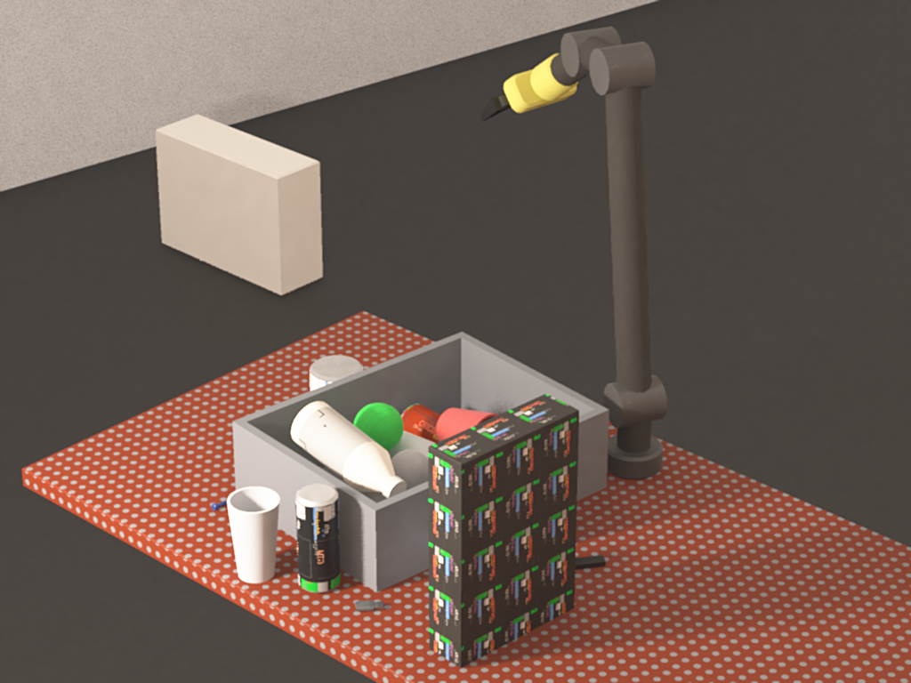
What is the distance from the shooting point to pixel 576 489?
121.02 inches

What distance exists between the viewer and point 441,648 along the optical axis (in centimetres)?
305.6

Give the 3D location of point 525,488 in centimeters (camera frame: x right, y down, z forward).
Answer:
(8.3, 17.5, 300.5)

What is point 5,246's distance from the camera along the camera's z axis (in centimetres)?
593.6

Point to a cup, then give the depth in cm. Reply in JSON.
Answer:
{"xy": [254, 532], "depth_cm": 316.4}

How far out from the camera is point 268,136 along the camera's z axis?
21.430 feet

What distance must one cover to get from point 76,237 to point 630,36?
1.941 m

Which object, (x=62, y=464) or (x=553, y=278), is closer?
(x=62, y=464)

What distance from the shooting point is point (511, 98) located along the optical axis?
357.2 centimetres

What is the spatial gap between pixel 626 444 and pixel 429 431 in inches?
10.66

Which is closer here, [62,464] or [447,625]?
[447,625]

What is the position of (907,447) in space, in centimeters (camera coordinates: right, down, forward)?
(91.2, 21.4, 509.2)

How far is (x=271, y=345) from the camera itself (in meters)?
5.488

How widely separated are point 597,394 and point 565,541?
2207 millimetres

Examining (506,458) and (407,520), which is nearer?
(506,458)

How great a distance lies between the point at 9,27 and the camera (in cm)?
606.6

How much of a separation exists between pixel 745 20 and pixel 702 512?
4138 millimetres

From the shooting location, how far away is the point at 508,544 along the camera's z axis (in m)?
3.020
